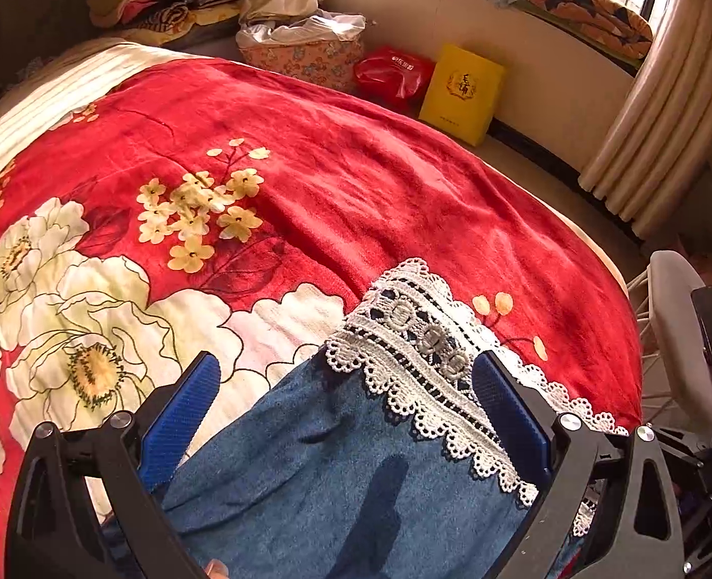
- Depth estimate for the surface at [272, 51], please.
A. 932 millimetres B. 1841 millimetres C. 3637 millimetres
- A.
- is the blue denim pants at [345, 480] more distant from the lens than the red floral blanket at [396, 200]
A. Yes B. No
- B.
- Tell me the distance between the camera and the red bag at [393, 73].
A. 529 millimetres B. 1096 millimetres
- B.
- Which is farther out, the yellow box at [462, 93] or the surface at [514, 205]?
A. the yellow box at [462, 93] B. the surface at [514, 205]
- A.
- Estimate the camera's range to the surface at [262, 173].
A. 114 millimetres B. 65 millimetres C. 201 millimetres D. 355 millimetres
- C.
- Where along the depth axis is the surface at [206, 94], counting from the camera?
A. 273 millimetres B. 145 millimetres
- A.
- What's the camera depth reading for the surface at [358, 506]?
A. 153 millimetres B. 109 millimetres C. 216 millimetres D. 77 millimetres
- B.
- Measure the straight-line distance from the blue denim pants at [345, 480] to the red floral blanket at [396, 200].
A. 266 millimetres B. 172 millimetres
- B.
